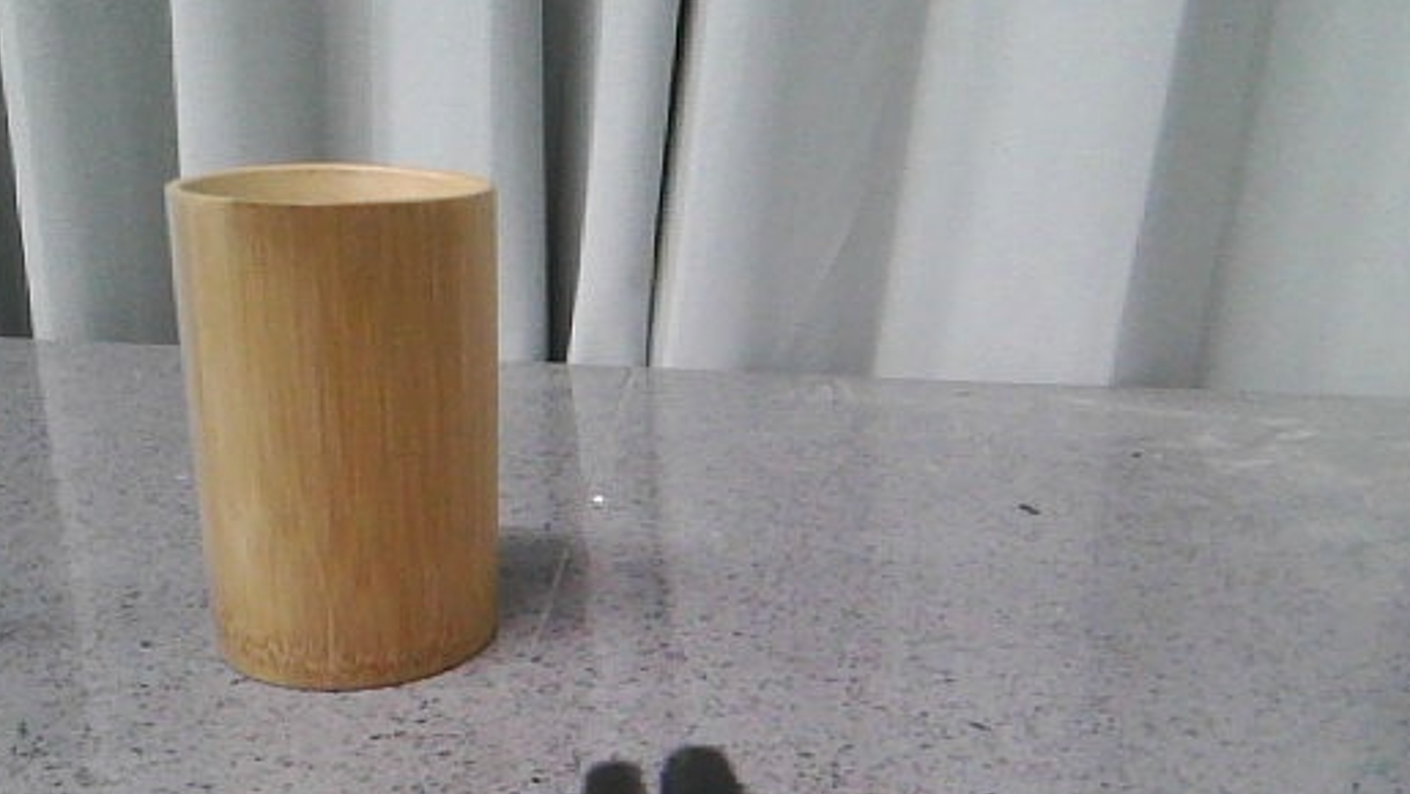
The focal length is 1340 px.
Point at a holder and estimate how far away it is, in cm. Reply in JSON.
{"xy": [338, 425], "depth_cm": 33.4}
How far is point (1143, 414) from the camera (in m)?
0.643
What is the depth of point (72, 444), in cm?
55.1
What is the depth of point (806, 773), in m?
0.326
